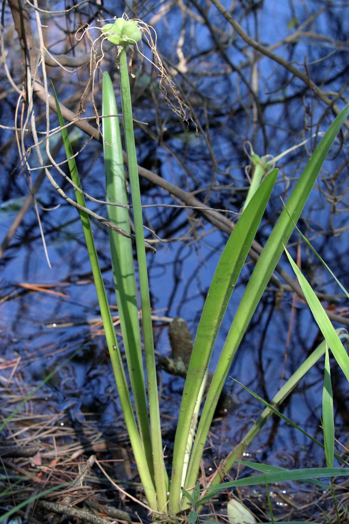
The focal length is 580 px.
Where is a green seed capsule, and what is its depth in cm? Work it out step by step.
Pixel: (122, 32)
Opposite edges: (101, 30), (141, 34)
Apparent span = sqrt((141 - 101)^2 + (34 - 30)^2) = 40 px
Real span: about 4.1 cm
Distance = focal length * real span / apparent span = 580 * 4.1 / 40 = 59.5 cm
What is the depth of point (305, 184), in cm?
64.0
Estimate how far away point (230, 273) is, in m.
0.645
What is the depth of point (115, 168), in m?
0.803
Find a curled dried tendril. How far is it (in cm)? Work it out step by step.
Pixel: (132, 38)
Opposite edges: (116, 18), (196, 131)
Apparent span = sqrt((196 - 116)^2 + (131 - 18)^2) = 138 px
Real span: about 14.2 cm
Distance = focal length * real span / apparent span = 580 * 14.2 / 138 = 59.7 cm
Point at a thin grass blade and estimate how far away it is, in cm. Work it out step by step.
Pixel: (327, 414)
Opposite edges: (326, 345), (329, 466)
Apparent span = sqrt((329 - 326)^2 + (466 - 345)^2) = 121 px
Real span: about 13.8 cm
Distance = focal length * real span / apparent span = 580 * 13.8 / 121 = 66.1 cm
